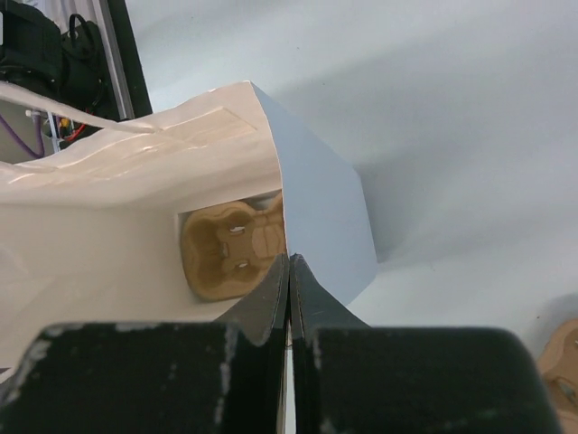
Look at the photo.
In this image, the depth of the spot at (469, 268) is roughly 38.7 centimetres.
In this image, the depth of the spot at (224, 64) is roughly 46.9 centimetres.
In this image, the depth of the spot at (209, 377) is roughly 3.4 centimetres.
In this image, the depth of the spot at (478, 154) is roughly 39.1 centimetres.
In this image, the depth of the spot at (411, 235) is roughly 40.3 centimetres.
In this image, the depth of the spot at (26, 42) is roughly 38.7 centimetres.
